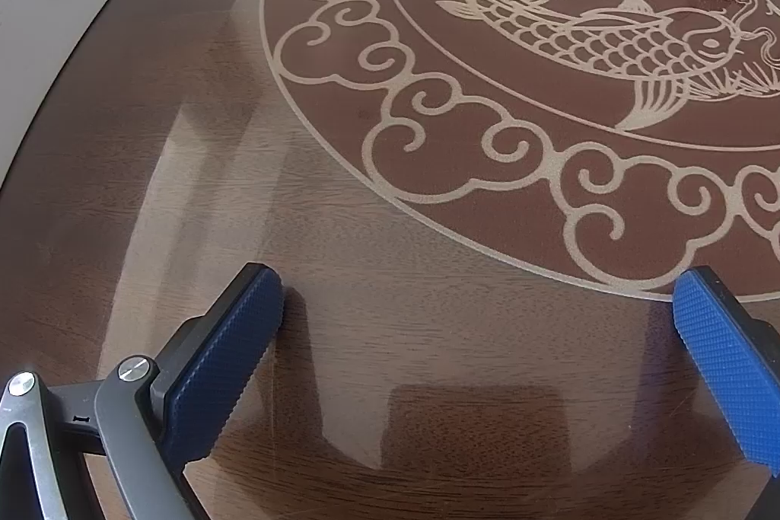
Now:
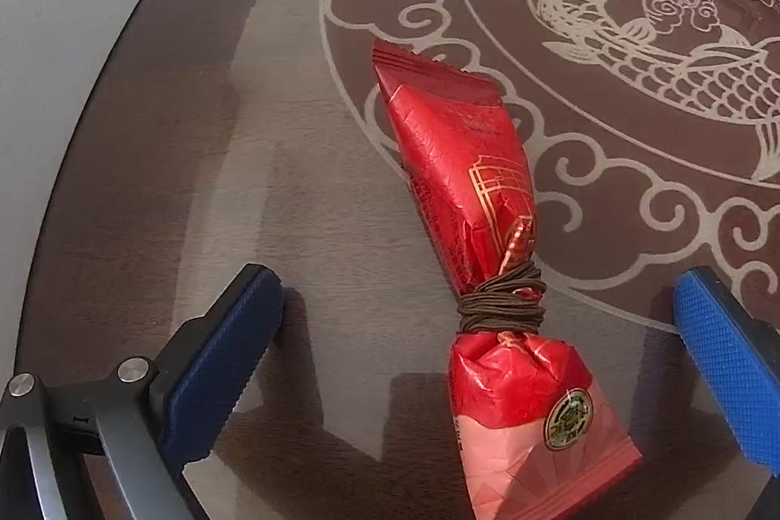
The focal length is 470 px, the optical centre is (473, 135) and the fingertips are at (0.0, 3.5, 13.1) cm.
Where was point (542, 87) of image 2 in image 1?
[423, 35]
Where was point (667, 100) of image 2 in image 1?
[541, 51]
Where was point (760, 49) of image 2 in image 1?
[664, 17]
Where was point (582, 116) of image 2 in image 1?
[451, 60]
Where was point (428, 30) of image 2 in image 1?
out of view
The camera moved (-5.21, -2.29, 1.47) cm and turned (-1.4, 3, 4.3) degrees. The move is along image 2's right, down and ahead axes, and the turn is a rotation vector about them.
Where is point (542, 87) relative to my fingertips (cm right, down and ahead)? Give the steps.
In image 1: (423, 35)
Lens distortion: small
Without the rotation = (423, 35) rotated by (1.4, -3, -4.3) degrees = (390, 27)
Parallax in x = 390 - 542 = -152 px
Pixels from centre = 390 - 473 = -83 px
Depth = (focal length * move right - pixels from centre * move ahead) / parallax = (470 * (-5.21) - (-83) * 1.47) / (-152) = (-2448.7 - (-122.01)) / (-152) = -2326.69 / (-152) = 15.3 cm
Right of the camera = (x - centre x) * depth / focal length = (542 - 473) * 15.3 / 470 = 2.2 cm
Down from the camera = (y - centre y) * depth / focal length = (87 - 135) * 15.3 / 470 = -1.6 cm
Offset = (right, down, depth) - fingertips = (2.2, -1.6, 15.3) - (0.0, 3.5, 13.1) = (2.2, -5.1, 2.2) cm
Is that point where the fingertips would close? no
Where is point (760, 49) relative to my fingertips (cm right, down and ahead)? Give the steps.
In image 1: (664, 17)
Lens distortion: too large to triangulate
Depth: about 16.2 cm
Right of the camera: about 11.6 cm
Down from the camera: about -3.5 cm
Offset = (right, down, depth) - fingertips = (11.6, -3.5, 16.2) - (0.0, 3.5, 13.1) = (11.6, -7.0, 3.1) cm
Is that point where the fingertips would close? no
